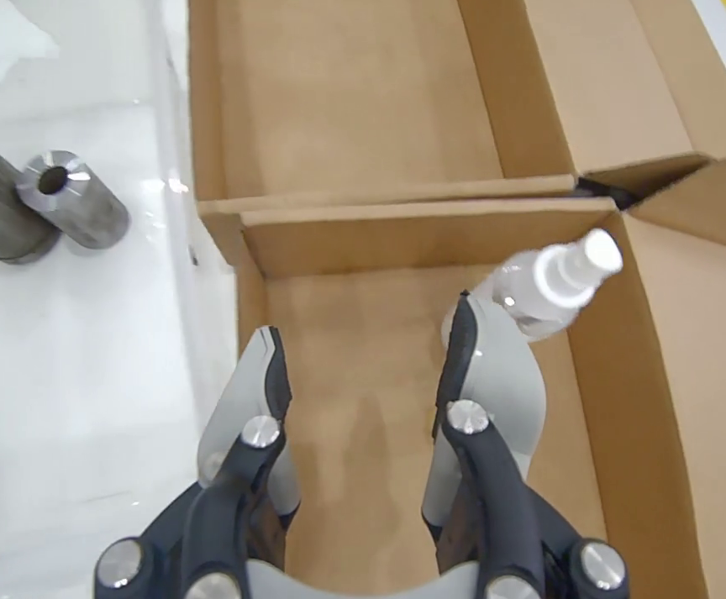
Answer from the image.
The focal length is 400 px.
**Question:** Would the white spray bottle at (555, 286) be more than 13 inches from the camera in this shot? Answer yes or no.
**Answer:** No.

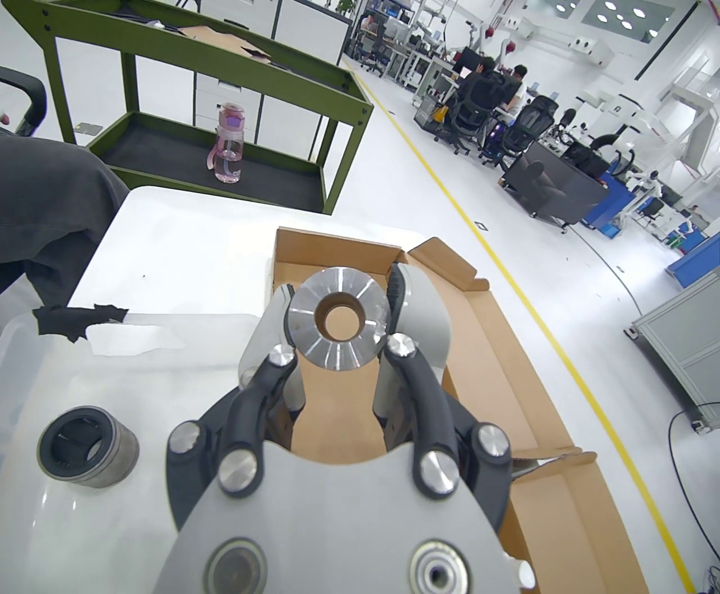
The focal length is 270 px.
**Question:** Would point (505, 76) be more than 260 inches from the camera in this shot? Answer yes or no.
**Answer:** No.

